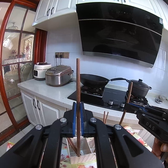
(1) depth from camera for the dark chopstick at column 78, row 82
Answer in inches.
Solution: 5.1 inches
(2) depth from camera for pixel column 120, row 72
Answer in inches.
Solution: 36.4 inches
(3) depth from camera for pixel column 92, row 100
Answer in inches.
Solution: 24.6 inches
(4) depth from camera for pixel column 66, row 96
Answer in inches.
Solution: 26.3 inches
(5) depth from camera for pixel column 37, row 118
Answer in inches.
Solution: 32.8 inches
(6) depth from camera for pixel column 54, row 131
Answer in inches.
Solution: 2.3 inches
